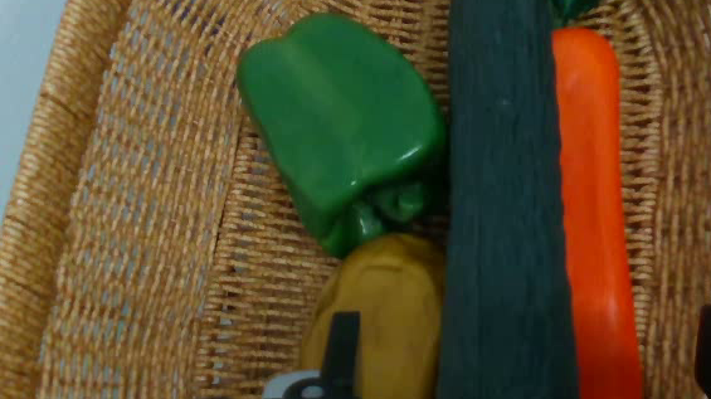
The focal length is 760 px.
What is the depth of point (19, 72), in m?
0.365
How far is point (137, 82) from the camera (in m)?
0.306
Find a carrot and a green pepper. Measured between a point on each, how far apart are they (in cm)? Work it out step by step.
Carrot: pixel (588, 87), depth ≈ 26.2 cm
Green pepper: pixel (347, 118), depth ≈ 25.1 cm
Offset across the image ≈ 8.3 cm
Depth offset = 26.2 - 25.1 = 1.1 cm
Distance = sqrt(offset across the image^2 + depth offset^2) = sqrt(8.3^2 + 1.1^2) = 8.4 cm
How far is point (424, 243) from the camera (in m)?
0.258
